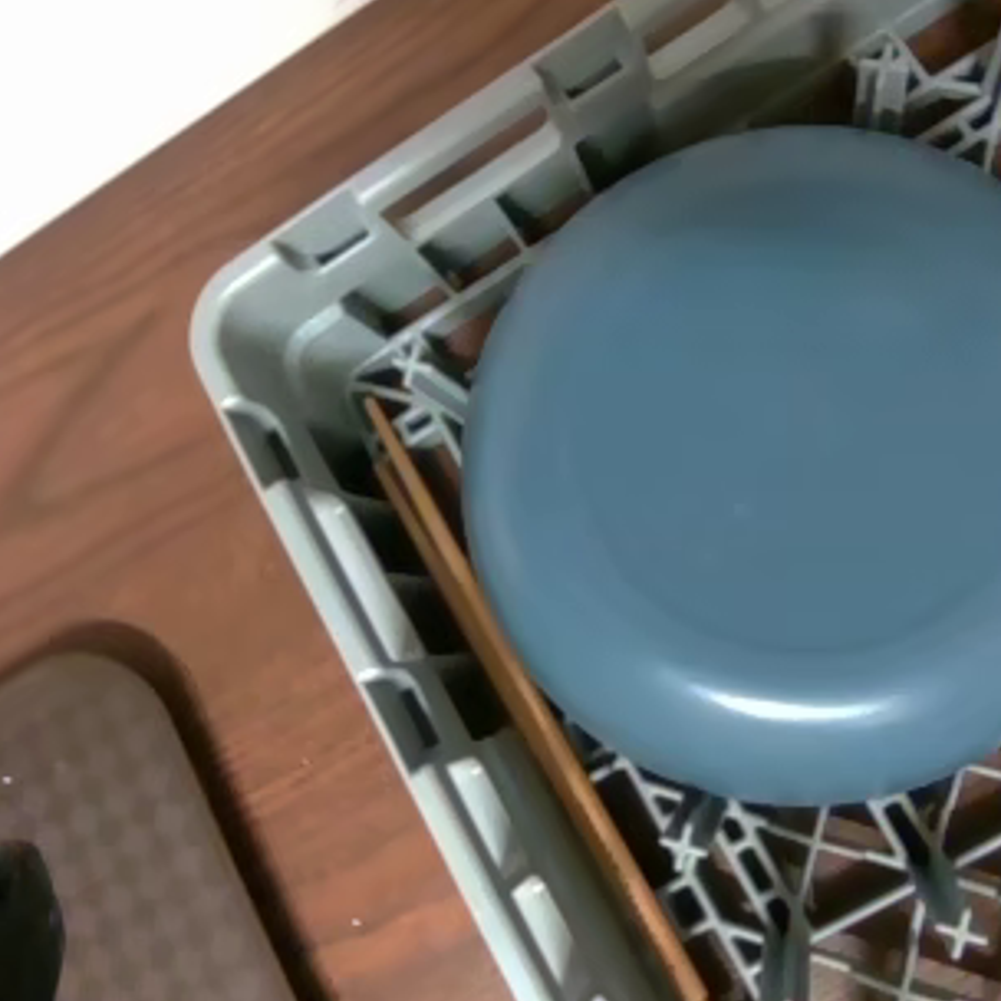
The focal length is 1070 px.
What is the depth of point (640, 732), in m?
0.292
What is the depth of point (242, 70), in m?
0.439
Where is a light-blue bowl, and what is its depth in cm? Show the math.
Position in the image: (814, 446)
Edge pixels: (808, 130), (808, 801)
Span in the image = 801 - 130 = 671 px
Physical span: about 18.1 cm
Depth = focal length * physical span / span in the image = 1070 * 18.1 / 671 = 28.9 cm
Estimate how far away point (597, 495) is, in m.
0.283
